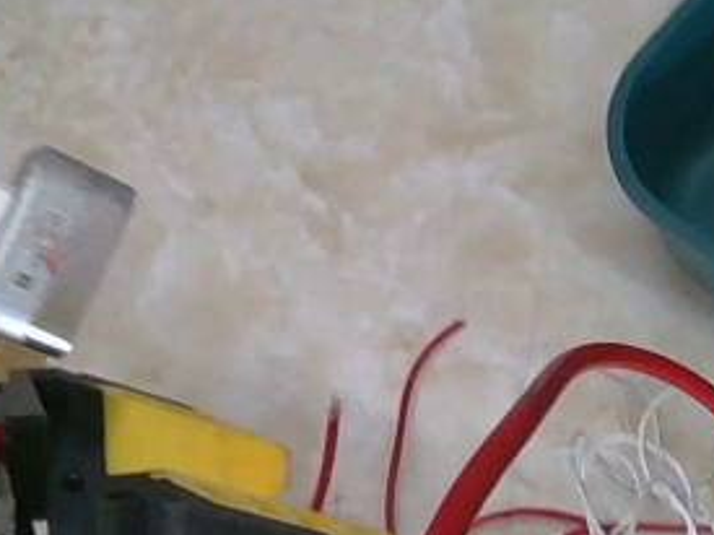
[INFO] estimated depth of the spot at pixel 562,466: 36.2 cm
[INFO] the spot at pixel 245,22 vs the spot at pixel 260,359 nearer: the spot at pixel 260,359
[INFO] depth to the spot at pixel 263,507: 22.1 cm
[INFO] the spot at pixel 110,115 distance from viewpoint: 51.8 cm
[INFO] est. distance the spot at pixel 263,507 to the spot at pixel 110,115: 34.0 cm
[INFO] the spot at pixel 175,224 camera distance: 47.2 cm
[INFO] the spot at pixel 359,489 depth: 38.4 cm
